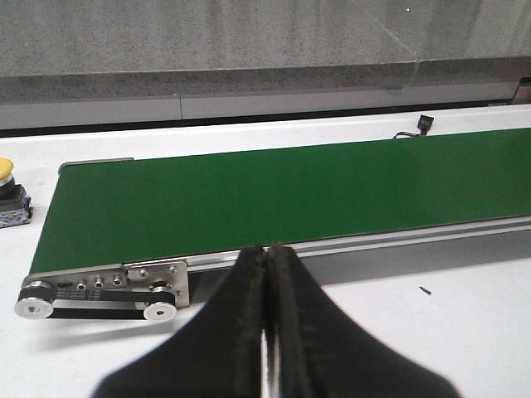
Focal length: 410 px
[request] Relative to the hand, does the yellow button at (6, 165) fall on the left or right? Answer in a sentence.
[reply] To line up with the yellow button at (6, 165), the gripper must shift left.
[request] what's the side-to-side gap from the fingers to the long green conveyor belt at (135, 211)
Answer in a sentence.
[reply] In the left-right direction, the long green conveyor belt at (135, 211) is displaced from the claw by 12 centimeters to the left.
[request] How far in front of the tool tip does the long green conveyor belt at (135, 211) sit along the gripper's pointing direction, ignoring sideways offset? Answer in a sentence.
[reply] For the fingertips to be even with the long green conveyor belt at (135, 211), the arm must advance 27 centimeters.
